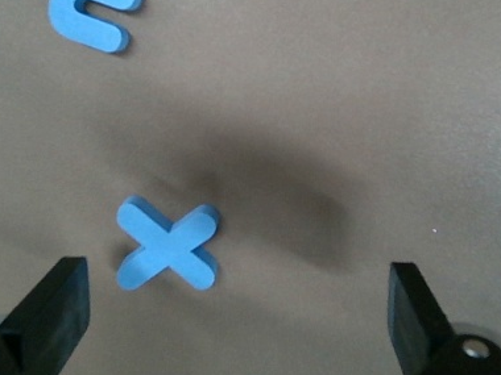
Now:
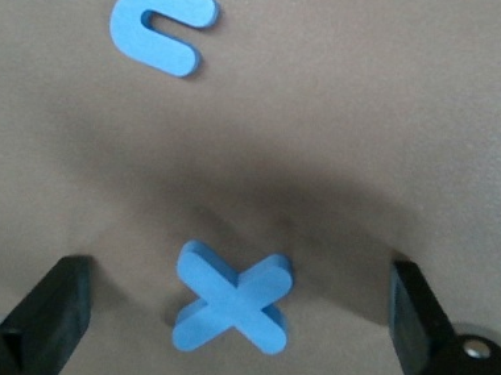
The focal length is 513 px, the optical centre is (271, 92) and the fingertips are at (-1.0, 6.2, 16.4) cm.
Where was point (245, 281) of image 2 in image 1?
[177, 226]
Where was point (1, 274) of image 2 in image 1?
out of view
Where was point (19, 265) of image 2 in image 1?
out of view
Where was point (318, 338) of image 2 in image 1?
[245, 276]
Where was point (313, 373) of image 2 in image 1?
[240, 304]
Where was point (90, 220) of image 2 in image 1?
[44, 181]
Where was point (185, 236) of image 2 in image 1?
[125, 191]
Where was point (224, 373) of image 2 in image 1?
[162, 306]
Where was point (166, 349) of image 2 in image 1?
[112, 288]
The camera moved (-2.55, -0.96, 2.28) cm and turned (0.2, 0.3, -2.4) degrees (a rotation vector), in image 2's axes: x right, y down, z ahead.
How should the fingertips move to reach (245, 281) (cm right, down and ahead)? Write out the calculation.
Match in image 1: (177, 226)
Lens distortion: small
Corrected for the turn = (177, 226) rotated by (-0.2, -0.3, 2.4) degrees = (169, 224)
Shift in x = 169 - 245 = -76 px
Pixels from centre = 169 - 271 = -102 px
Depth = (focal length × move right - pixels from centre × move ahead) / shift = (513 × (-2.55) - (-102) × 2.28) / (-76) = (-1308.15 - (-232.56)) / (-76) = -1075.59 / (-76) = 14.2 cm
Right of the camera = (x - centre x) × depth / focal length = (245 - 271) × 14.2 / 513 = -0.7 cm
Down from the camera = (y - centre y) × depth / focal length = (281 - 92) × 14.2 / 513 = 5.2 cm
Offset = (right, down, depth) - fingertips = (-0.7, 5.2, 14.2) - (-1.0, 6.2, 16.4) = (0.3, -1.0, -2.2) cm
Between the fingers? maybe
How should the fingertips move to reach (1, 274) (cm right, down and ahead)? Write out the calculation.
Match in image 1: out of view, so can't triangulate
Depth ≈ 14.7 cm
Right of the camera = (x - centre x) × depth / focal length = (1 - 271) × 14.7 / 513 = -7.7 cm
Down from the camera = (y - centre y) × depth / focal length = (274 - 92) × 14.7 / 513 = 5.2 cm
Offset = (right, down, depth) - fingertips = (-7.7, 5.2, 14.7) - (-1.0, 6.2, 16.4) = (-6.7, -1.0, -1.7) cm
Between the fingers? no
